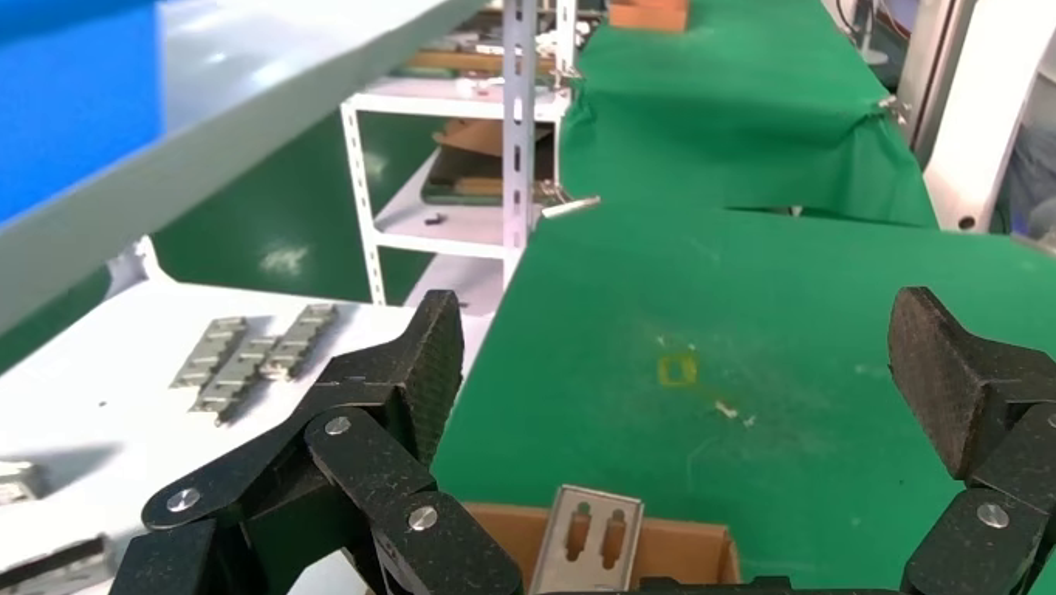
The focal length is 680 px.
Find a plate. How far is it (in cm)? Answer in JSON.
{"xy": [590, 536], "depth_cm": 35.8}
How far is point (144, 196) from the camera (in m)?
0.197
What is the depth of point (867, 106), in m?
1.224
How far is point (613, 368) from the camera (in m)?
0.551
